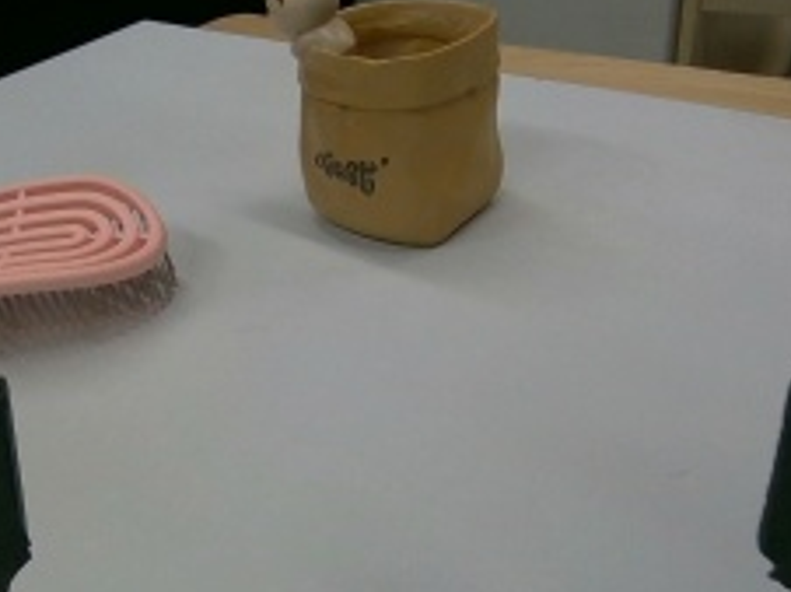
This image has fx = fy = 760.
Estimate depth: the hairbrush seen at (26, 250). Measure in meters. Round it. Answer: The hairbrush seen at (26, 250) sits about 0.30 meters away.
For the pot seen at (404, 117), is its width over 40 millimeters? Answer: Yes
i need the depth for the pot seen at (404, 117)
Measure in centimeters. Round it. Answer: Maybe 27 centimeters.
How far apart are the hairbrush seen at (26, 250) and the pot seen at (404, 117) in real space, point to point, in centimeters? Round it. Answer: It's about 15 centimeters.
